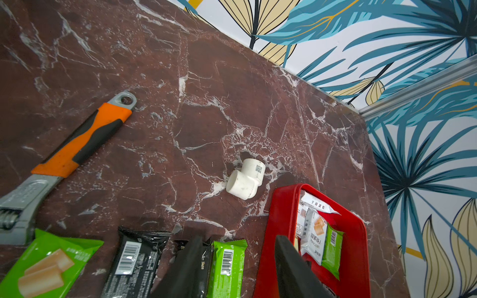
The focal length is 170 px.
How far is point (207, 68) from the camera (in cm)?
31.1
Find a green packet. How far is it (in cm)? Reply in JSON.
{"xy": [226, 260], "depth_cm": 21.6}
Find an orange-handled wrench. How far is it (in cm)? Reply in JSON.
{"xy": [77, 144], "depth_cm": 17.5}
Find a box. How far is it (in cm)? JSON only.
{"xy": [281, 206], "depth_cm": 26.8}
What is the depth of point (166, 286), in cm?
6.1
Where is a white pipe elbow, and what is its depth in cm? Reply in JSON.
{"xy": [245, 180], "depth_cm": 24.1}
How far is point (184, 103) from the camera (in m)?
0.27
